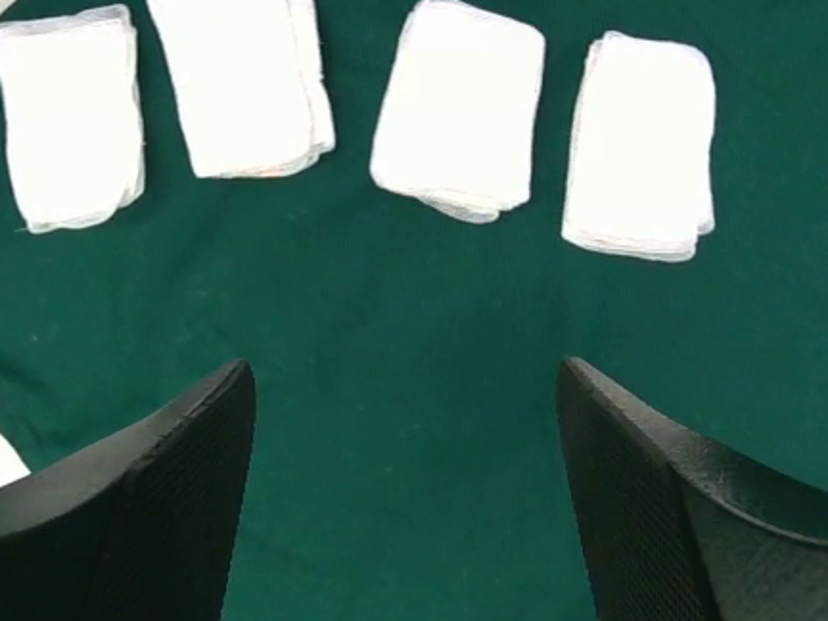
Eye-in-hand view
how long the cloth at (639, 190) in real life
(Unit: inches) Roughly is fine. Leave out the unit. 3
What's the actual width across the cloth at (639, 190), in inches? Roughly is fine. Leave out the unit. 2
